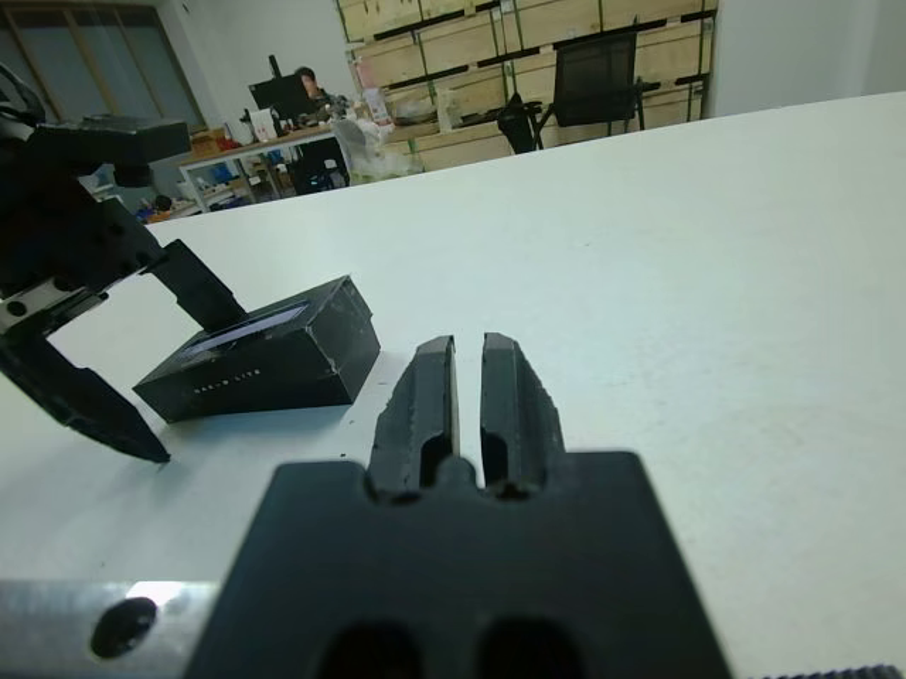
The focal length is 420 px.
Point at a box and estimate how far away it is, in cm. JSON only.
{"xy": [269, 378], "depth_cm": 21.3}
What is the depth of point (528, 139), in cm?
215.9
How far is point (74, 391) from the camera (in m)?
0.179
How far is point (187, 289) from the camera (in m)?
0.237
